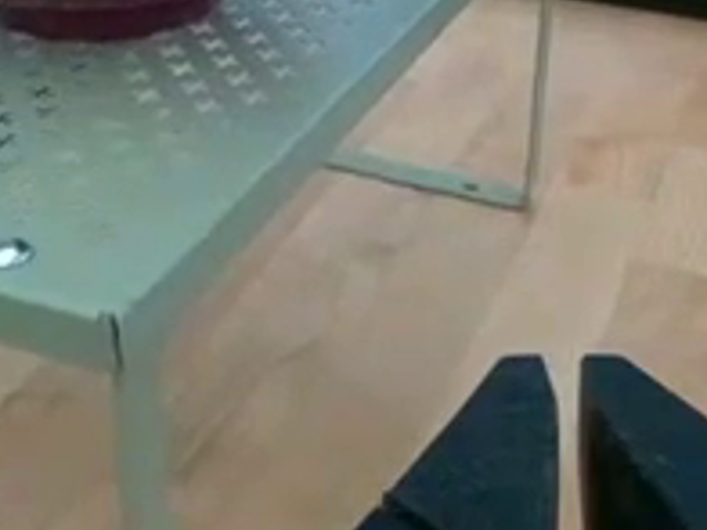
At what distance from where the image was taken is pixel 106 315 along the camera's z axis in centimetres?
20.5

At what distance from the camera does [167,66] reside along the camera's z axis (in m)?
0.288

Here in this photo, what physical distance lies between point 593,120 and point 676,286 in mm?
146

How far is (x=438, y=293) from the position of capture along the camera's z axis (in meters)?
0.471

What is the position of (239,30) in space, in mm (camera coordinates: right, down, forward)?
(-29, -62, 308)

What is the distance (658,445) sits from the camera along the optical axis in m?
0.085

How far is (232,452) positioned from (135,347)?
0.189 meters

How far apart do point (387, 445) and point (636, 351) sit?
0.357ft

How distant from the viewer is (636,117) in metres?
0.599

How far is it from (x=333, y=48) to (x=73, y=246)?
105 mm

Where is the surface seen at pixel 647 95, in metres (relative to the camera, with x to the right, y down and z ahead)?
(0.161, -0.093, 0.624)

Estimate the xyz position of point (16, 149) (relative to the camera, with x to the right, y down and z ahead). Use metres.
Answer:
(-0.071, -0.025, 0.254)

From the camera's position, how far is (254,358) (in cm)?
43.8

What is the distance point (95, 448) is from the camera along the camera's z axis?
39.8 cm

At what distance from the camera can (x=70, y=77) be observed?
0.283m

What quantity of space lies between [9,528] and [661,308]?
25.5cm

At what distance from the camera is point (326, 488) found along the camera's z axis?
383mm
